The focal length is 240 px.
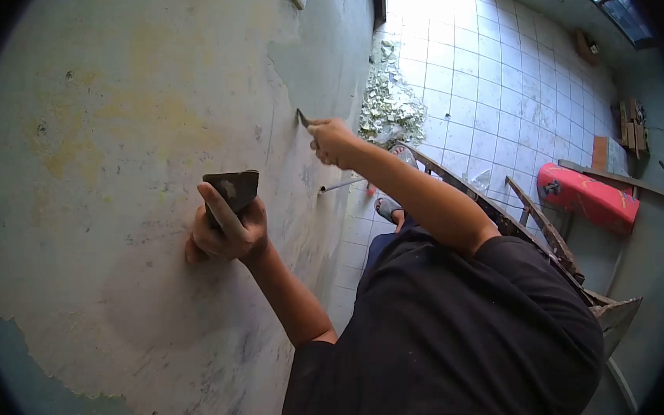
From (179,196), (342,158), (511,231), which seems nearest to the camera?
(179,196)

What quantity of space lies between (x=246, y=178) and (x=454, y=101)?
5.856 ft

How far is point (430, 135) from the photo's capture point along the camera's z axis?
1.595 metres

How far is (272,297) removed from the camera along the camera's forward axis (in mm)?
366

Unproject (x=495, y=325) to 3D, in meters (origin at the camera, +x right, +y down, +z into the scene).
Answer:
(0.167, 0.119, 0.179)

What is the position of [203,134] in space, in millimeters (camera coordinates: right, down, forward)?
(-145, -84, 235)

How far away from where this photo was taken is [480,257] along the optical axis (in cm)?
28.3

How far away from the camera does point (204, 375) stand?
0.277m

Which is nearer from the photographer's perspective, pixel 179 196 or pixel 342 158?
pixel 179 196

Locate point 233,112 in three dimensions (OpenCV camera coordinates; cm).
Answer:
(-13.0, -12.7, 28.2)

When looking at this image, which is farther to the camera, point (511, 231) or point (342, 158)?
point (511, 231)

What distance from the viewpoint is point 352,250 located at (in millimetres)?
1856

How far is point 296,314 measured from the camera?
1.232ft

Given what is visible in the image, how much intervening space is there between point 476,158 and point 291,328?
5.755ft

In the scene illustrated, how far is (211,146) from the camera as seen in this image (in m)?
0.255

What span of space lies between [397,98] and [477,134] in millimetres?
670

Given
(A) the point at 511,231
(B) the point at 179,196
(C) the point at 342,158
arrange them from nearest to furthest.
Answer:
1. (B) the point at 179,196
2. (C) the point at 342,158
3. (A) the point at 511,231

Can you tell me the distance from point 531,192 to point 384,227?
1302 mm

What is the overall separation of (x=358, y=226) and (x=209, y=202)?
1740mm

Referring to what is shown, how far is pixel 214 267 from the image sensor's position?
0.984ft

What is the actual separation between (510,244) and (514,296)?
101 mm

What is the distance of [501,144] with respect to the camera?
4.794 feet
